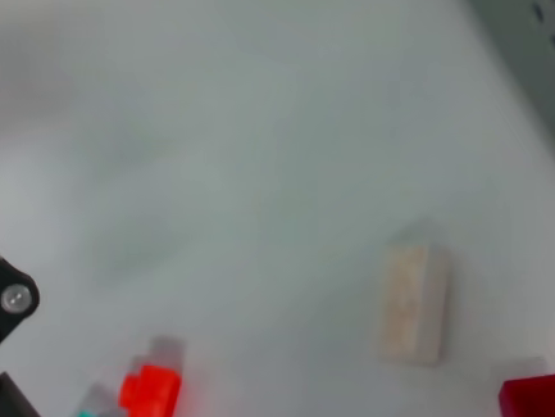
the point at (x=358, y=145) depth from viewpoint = 23.7cm
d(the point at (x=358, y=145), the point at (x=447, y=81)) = 3.5cm
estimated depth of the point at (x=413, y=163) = 23.5cm
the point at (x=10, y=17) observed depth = 25.0cm
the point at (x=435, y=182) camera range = 23.3cm
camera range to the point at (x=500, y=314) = 22.2cm
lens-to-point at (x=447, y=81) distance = 24.3cm
